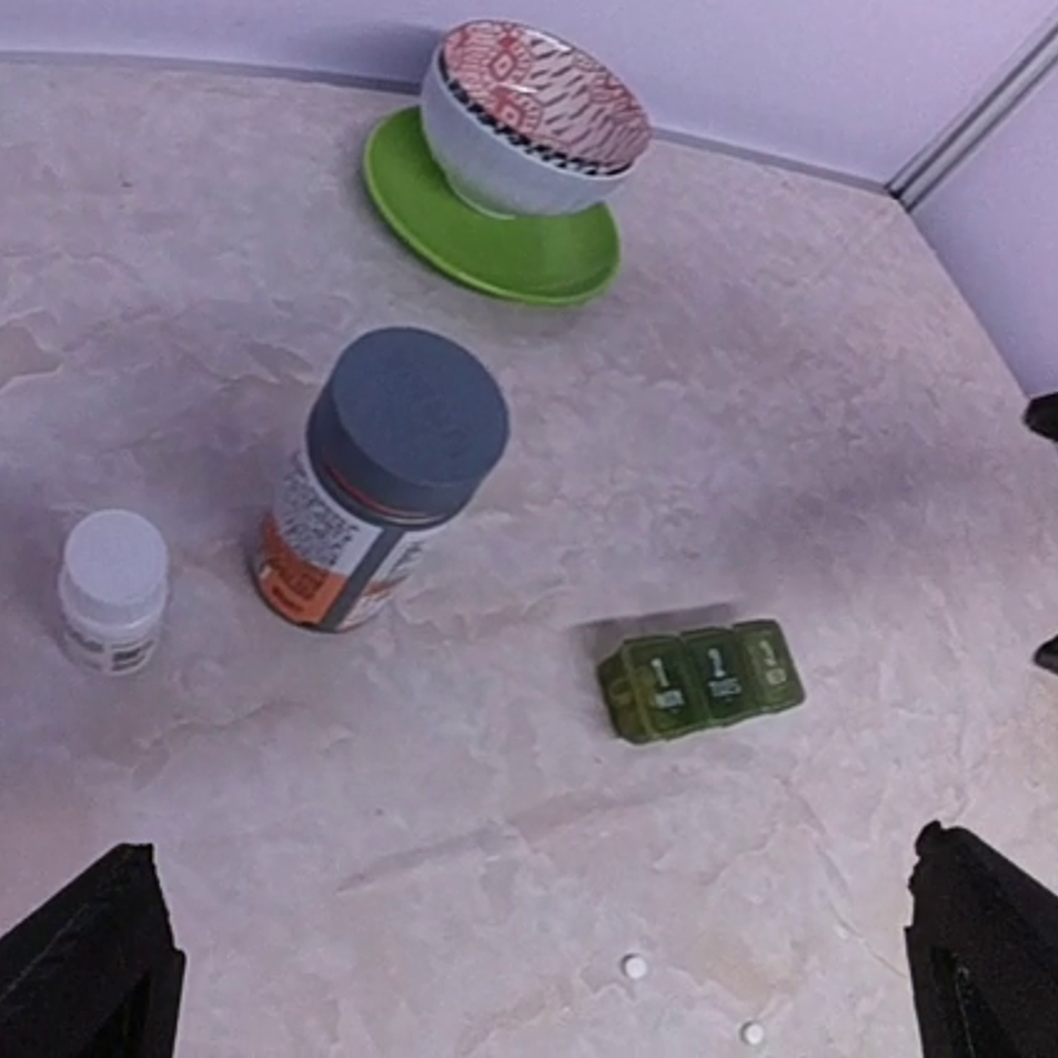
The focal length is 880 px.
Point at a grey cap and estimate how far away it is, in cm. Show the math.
Location: (407, 420)
Edge pixels: (336, 372), (487, 473)
Size in pixels = sqrt((487 - 336)^2 + (473 - 372)^2) = 182 px
Real size: about 4.8 cm
Depth = focal length * real size / size in pixels = 880 * 4.8 / 182 = 23.2 cm
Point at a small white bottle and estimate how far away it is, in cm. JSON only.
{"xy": [113, 560], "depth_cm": 22.0}
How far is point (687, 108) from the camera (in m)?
0.650
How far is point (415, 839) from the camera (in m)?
0.276
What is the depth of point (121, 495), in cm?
29.0
